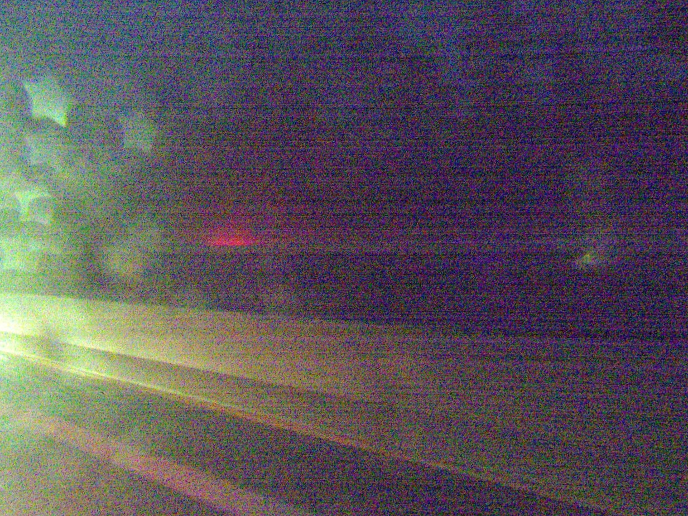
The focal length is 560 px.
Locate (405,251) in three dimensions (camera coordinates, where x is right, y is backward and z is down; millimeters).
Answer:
(683, -6330, -76)

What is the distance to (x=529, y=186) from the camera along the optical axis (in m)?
35.0

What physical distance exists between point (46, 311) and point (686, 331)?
25.4ft

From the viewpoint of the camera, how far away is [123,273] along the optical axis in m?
8.71

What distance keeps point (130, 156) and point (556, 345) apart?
2803 mm

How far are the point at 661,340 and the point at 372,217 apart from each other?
3496 centimetres

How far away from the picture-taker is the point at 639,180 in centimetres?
3394

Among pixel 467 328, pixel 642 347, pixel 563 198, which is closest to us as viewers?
pixel 642 347

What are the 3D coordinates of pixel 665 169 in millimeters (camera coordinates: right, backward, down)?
(16515, -30012, -4440)

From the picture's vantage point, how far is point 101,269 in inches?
363

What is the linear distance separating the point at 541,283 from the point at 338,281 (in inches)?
85.2

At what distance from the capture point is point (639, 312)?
409 centimetres

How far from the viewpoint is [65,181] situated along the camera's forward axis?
3.12 m

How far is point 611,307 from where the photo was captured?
4.27 meters

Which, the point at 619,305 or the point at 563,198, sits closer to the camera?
the point at 619,305

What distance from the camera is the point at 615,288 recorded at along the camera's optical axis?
14.6 ft

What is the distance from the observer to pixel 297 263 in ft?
22.4

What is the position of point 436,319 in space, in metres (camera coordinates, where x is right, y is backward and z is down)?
(0.72, -4.43, 0.47)

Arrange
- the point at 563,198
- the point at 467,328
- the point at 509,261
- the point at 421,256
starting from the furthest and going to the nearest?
the point at 563,198 → the point at 421,256 → the point at 509,261 → the point at 467,328

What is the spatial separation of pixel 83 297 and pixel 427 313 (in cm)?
523

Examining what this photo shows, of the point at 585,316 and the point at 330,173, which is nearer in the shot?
the point at 585,316

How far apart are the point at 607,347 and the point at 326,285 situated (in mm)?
3082

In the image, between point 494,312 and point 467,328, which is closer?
point 467,328
